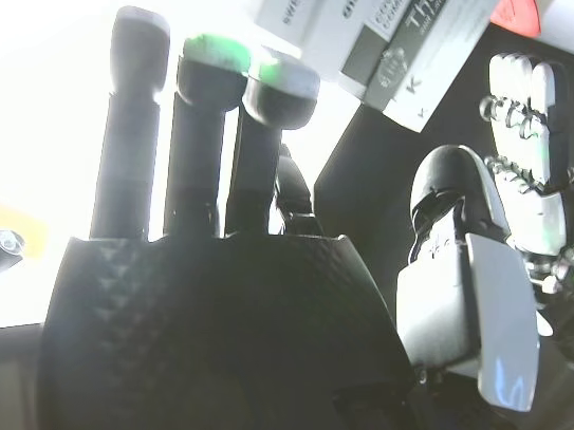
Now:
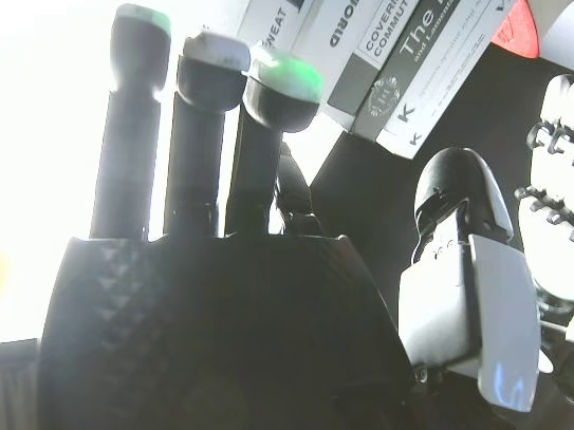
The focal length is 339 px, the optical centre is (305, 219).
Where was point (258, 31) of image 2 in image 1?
[279, 3]
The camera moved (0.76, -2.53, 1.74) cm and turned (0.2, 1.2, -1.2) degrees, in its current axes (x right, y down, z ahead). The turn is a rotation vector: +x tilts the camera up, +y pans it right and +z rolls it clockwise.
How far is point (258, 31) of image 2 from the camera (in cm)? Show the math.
In image 1: (279, 3)
Lens distortion: too large to triangulate
Depth ≈ 15.7 cm
